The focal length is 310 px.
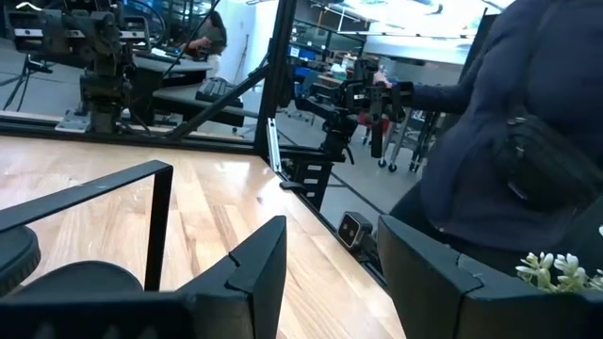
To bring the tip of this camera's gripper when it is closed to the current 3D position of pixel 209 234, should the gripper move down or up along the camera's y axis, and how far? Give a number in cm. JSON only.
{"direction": "down", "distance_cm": 6.8}

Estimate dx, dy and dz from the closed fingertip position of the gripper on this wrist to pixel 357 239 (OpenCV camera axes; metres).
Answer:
(0.071, 0.082, 0.349)

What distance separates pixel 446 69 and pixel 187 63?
3894mm

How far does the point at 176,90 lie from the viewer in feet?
3.459

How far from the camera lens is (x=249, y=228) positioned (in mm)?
463

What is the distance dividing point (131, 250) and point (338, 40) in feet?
14.876

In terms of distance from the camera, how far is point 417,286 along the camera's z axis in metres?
0.076

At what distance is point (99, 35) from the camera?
1.629 feet

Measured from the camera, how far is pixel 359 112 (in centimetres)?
82.1

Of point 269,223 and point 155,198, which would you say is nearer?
point 269,223

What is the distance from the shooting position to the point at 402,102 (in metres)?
0.750

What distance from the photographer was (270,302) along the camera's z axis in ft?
0.250

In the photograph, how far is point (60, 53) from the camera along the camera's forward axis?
1.594 ft

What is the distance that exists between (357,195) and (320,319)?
2.884 metres

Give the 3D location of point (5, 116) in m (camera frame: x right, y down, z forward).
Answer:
(-0.601, -0.113, 0.607)

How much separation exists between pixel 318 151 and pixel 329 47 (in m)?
3.886

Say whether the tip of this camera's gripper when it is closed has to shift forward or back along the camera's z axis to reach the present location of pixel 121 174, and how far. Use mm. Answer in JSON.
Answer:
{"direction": "forward", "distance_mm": 39}

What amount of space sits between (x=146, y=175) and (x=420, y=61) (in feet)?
15.537

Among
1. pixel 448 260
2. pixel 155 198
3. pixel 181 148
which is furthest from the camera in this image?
pixel 181 148

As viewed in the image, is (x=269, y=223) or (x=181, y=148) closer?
(x=269, y=223)

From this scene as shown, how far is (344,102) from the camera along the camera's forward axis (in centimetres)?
84.8

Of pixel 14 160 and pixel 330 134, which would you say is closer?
pixel 14 160

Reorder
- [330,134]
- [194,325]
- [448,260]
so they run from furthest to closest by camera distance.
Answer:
[330,134]
[448,260]
[194,325]

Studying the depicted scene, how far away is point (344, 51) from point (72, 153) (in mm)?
4325

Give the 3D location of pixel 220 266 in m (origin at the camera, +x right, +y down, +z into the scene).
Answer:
(-0.019, 0.021, 0.068)

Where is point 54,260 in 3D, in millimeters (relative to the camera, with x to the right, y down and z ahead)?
(-261, 92, 315)

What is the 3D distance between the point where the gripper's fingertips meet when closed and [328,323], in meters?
0.259
